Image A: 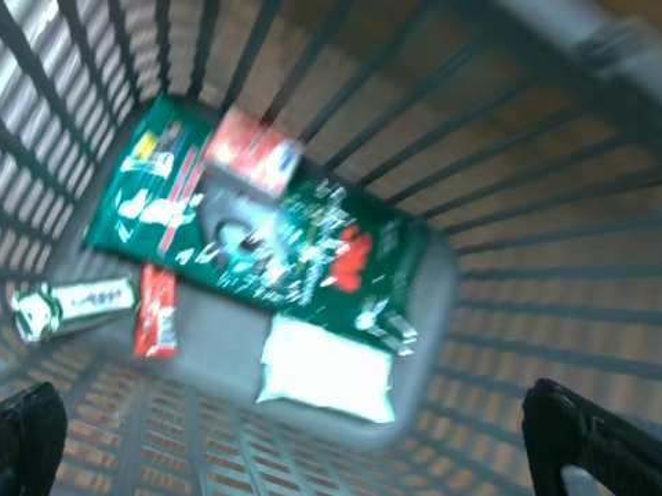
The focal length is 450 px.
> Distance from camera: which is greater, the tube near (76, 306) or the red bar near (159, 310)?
The red bar.
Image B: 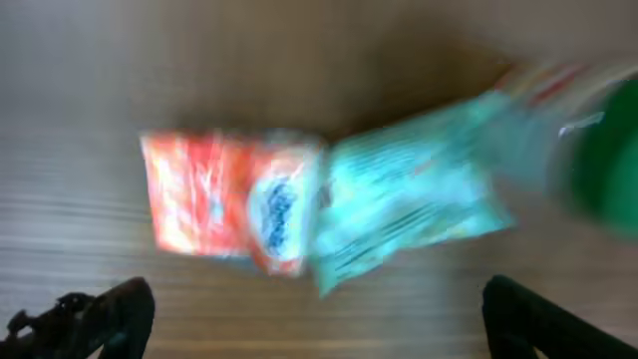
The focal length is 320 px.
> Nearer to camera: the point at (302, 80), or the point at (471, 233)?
The point at (302, 80).
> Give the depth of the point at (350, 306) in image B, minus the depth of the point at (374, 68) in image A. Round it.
-0.09 m.
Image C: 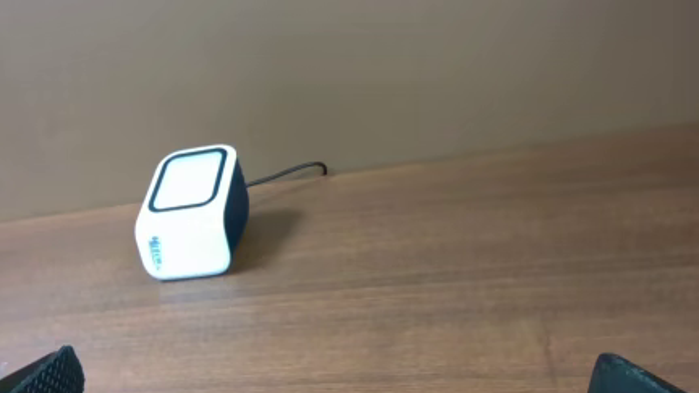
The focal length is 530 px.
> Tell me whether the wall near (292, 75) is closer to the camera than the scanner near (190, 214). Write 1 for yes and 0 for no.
0
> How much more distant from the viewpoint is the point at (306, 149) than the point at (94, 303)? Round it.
About 0.15 m.
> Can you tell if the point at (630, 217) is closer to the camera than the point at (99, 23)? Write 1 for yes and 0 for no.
1
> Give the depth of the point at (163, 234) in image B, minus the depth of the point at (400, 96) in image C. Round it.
-0.45 m.
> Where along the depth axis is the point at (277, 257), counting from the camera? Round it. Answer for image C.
About 0.50 m.
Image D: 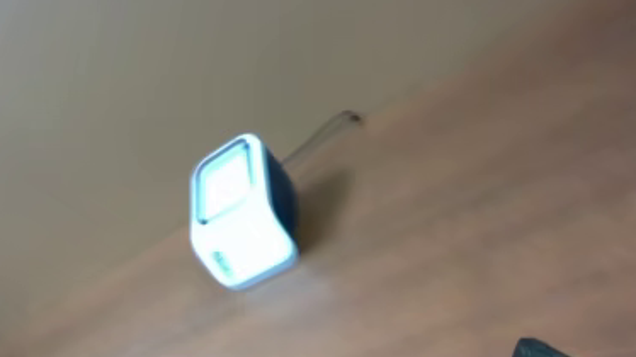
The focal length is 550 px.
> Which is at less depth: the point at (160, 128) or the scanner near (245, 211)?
The scanner near (245, 211).
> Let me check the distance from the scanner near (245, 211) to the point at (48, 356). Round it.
About 0.41 m.
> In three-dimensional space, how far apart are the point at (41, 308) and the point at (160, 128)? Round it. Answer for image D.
About 0.42 m.
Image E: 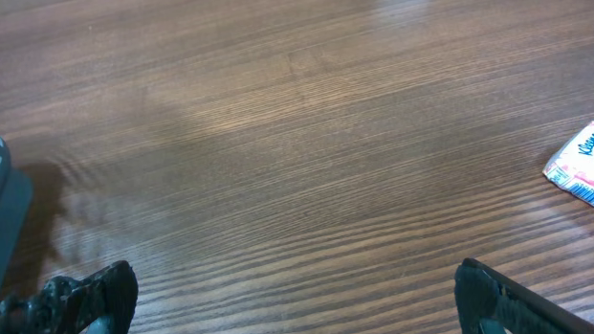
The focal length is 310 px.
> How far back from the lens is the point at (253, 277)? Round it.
About 0.21 m.
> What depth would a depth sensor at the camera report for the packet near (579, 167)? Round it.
About 0.21 m.
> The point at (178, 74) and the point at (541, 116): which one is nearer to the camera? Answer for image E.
The point at (541, 116).
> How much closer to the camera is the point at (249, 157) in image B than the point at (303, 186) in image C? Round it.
0.51 m.
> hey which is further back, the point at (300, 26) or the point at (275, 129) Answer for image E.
The point at (300, 26).
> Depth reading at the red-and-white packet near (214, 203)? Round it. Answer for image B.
About 0.14 m.
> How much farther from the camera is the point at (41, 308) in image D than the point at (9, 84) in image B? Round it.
0.71 m.
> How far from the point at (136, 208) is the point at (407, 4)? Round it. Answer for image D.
About 0.43 m.
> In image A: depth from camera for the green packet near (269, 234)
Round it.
About 0.40 m.
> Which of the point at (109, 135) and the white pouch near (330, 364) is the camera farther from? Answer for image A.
The white pouch near (330, 364).
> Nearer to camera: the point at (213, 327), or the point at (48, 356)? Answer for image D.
The point at (213, 327).
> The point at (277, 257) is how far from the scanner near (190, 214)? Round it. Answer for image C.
About 0.09 m.
